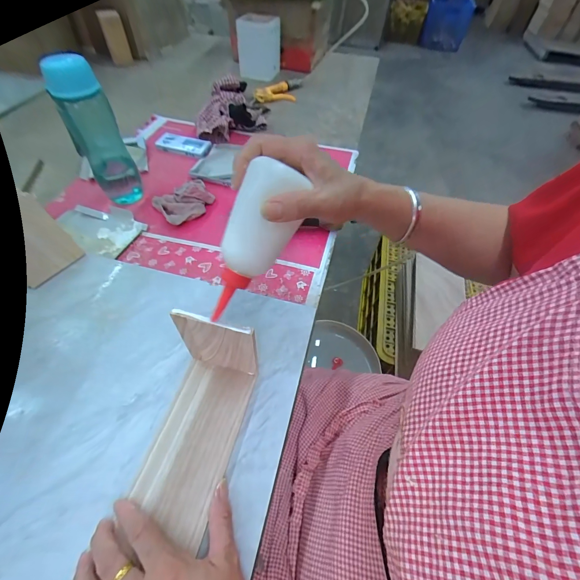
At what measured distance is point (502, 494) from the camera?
14.0cm

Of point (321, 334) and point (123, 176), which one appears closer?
point (123, 176)

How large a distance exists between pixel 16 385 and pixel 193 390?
0.211 metres

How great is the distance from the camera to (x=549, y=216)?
260 millimetres

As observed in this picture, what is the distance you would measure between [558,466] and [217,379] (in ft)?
1.060

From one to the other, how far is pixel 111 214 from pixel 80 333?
0.262 m

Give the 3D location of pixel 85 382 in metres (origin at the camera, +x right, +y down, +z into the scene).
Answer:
(-0.254, 0.115, 0.374)

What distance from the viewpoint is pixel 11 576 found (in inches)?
10.49

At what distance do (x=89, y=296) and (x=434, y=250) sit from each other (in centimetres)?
47.7

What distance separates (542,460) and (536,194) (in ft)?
0.804

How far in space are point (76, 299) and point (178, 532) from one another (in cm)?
33.7

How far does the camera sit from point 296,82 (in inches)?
39.07

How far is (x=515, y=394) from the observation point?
0.527ft

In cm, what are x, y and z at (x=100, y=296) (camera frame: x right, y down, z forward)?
(-28.2, 1.0, 44.8)

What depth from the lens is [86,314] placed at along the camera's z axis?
1.409 feet

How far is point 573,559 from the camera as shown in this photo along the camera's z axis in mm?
113

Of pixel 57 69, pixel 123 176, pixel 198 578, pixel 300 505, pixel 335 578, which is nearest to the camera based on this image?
pixel 198 578

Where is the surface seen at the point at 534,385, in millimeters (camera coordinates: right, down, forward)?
(127, 50, 156)

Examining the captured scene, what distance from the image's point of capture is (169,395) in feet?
1.209

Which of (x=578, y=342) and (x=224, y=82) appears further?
(x=224, y=82)

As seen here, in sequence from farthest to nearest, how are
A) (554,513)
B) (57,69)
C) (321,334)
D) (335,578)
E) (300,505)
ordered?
(321,334)
(57,69)
(300,505)
(335,578)
(554,513)

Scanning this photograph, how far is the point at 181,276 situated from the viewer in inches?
18.90
